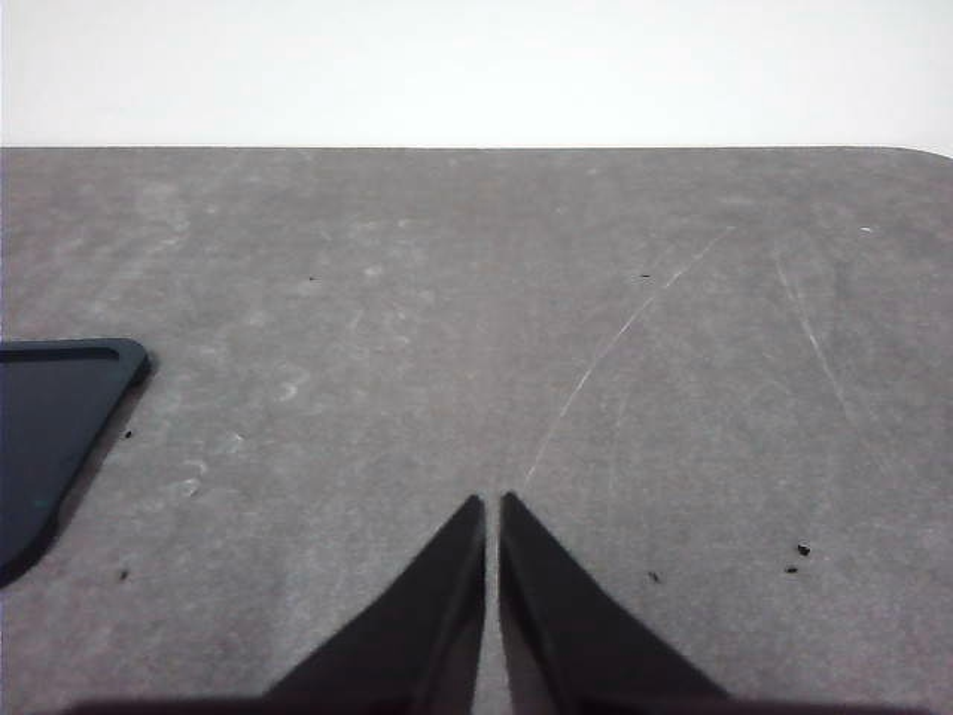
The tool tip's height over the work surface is 11 cm.
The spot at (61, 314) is 0 cm above the work surface.
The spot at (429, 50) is 9 cm above the work surface.
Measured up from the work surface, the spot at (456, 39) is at 10 cm.
